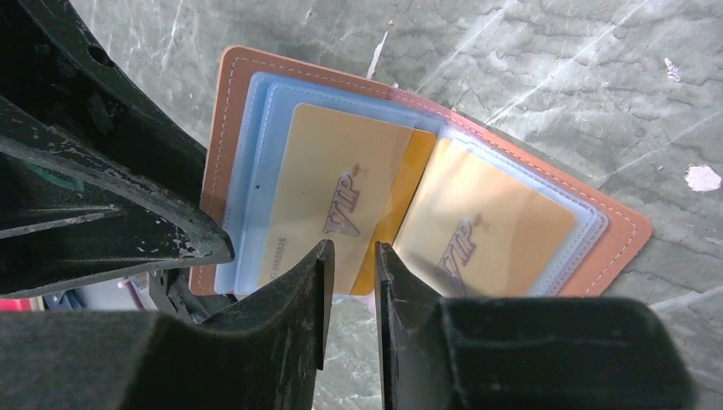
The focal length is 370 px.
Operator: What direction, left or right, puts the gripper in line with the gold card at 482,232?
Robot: Pretty sure it's right.
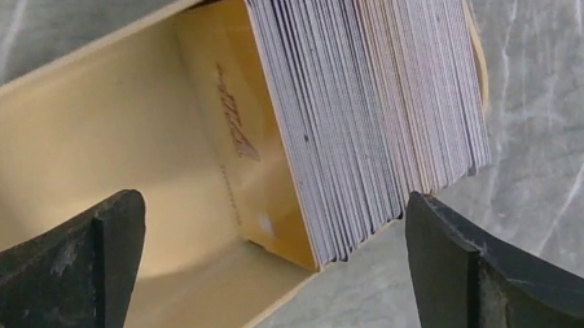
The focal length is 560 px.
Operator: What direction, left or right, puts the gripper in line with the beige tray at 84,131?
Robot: Pretty sure it's left.
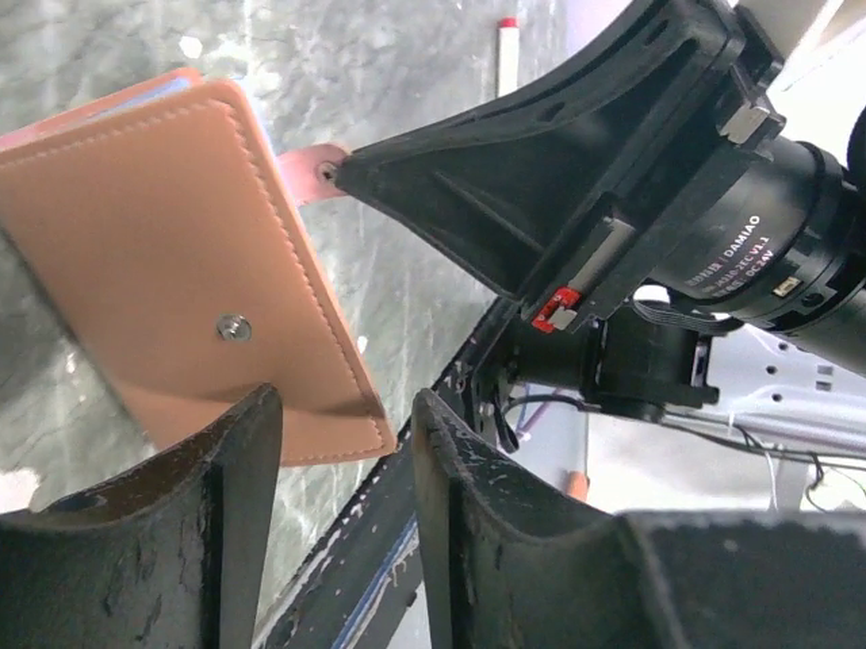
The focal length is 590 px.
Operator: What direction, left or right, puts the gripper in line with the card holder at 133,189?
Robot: Pretty sure it's left.
